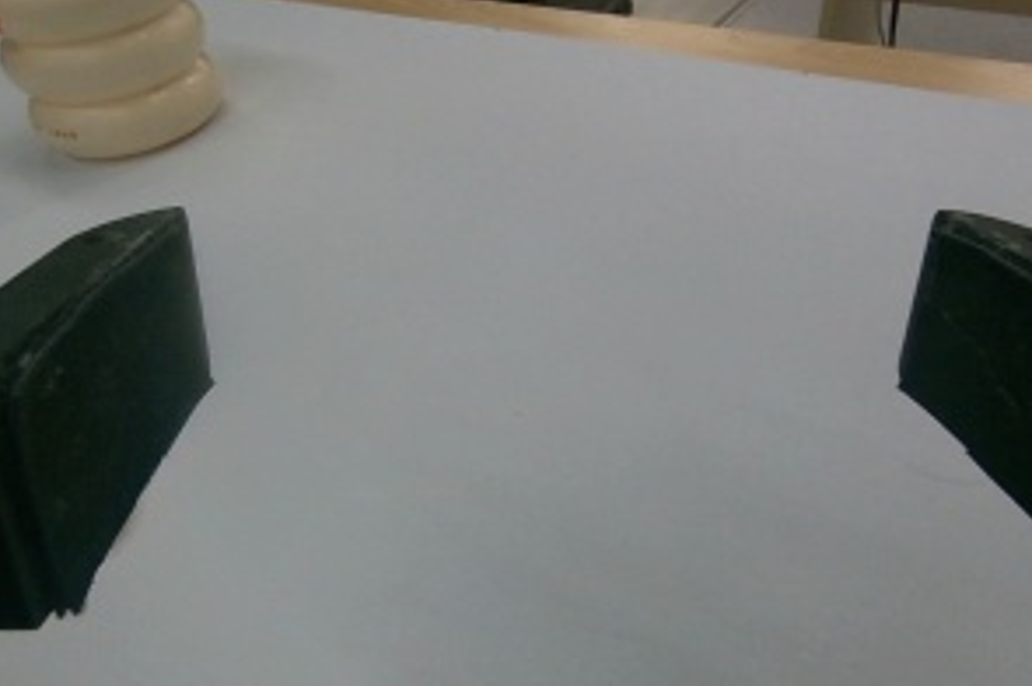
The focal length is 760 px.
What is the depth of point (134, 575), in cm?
20.7
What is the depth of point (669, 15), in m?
2.424
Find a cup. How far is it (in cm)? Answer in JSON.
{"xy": [85, 5], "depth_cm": 35.5}
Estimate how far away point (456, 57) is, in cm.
48.3
